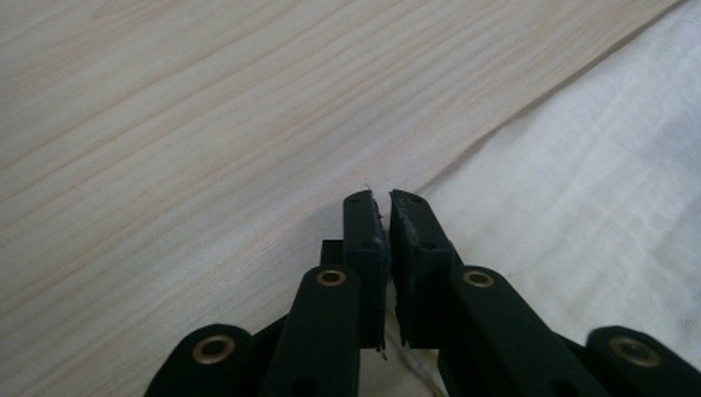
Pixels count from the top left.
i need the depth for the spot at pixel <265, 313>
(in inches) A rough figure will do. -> 4 inches.
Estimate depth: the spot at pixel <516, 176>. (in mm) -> 122 millimeters.
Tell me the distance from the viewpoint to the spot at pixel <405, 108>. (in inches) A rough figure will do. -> 5 inches.
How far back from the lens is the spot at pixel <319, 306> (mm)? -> 65 millimeters.
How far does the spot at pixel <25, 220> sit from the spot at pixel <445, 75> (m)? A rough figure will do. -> 0.16 meters.
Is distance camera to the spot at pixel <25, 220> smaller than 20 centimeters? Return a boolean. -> True
